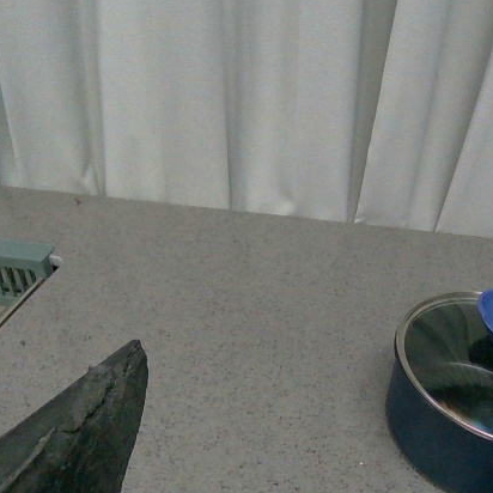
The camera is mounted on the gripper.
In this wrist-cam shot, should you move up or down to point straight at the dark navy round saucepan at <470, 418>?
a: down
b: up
a
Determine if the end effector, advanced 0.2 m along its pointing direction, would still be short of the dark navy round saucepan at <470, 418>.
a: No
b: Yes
a
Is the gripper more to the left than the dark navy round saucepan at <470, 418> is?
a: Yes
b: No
a
